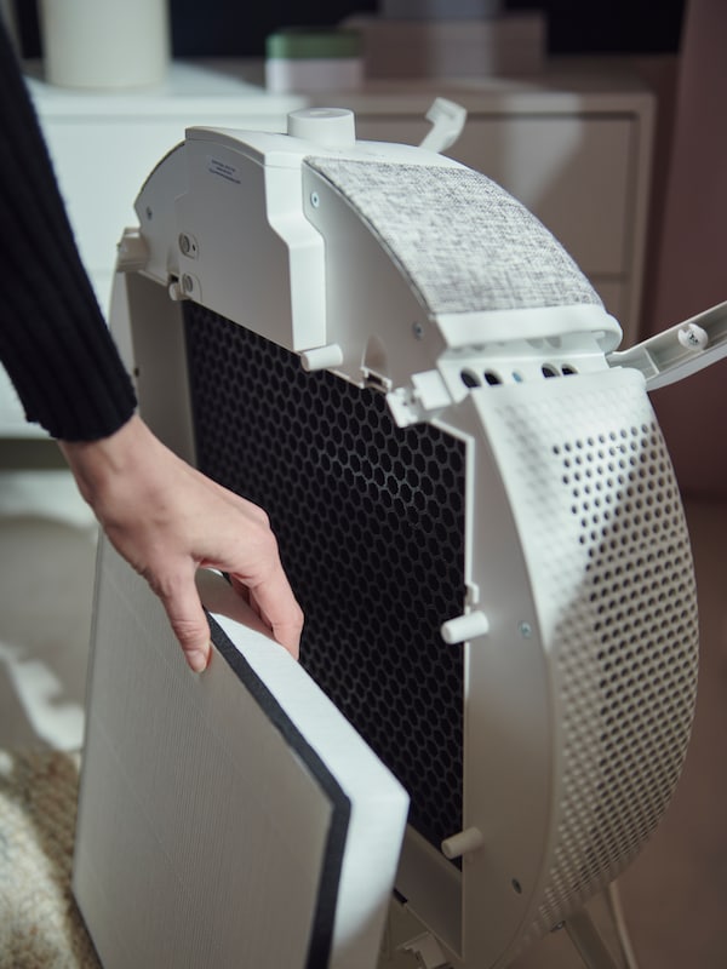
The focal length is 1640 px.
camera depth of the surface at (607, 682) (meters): 0.796
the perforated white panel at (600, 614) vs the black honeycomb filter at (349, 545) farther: black honeycomb filter
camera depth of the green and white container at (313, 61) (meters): 1.619
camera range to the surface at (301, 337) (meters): 0.860
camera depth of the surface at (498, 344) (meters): 0.813
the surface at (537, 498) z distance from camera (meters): 0.774
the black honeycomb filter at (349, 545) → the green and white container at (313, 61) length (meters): 0.828
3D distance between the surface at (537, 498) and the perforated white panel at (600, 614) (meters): 0.068
